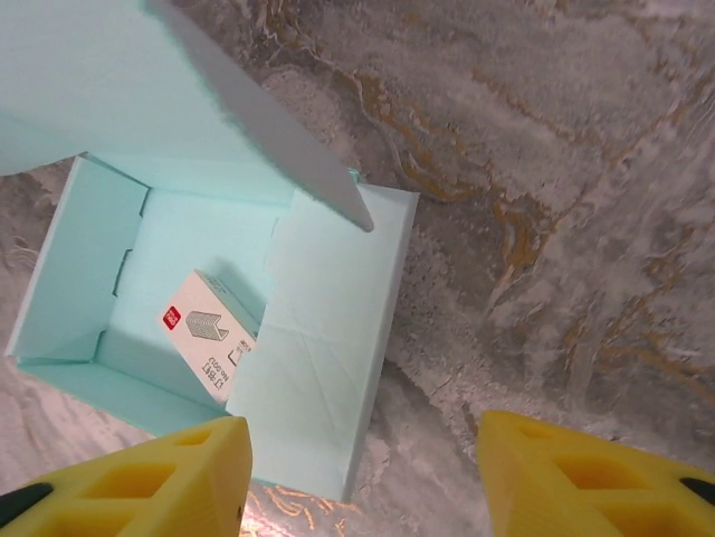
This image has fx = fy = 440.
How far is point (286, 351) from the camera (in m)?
0.139
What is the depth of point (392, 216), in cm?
13.9
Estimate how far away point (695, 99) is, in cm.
16.4
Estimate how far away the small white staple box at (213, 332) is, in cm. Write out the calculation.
Physical size ~ 3.3 cm
Opposite edges: (183, 358), (243, 308)
Size in pixels = sqrt((243 - 183)**2 + (358 - 308)**2) = 78 px
Depth = focal length * physical size / size in pixels = 440 * 3.3 / 78 = 18.6 cm
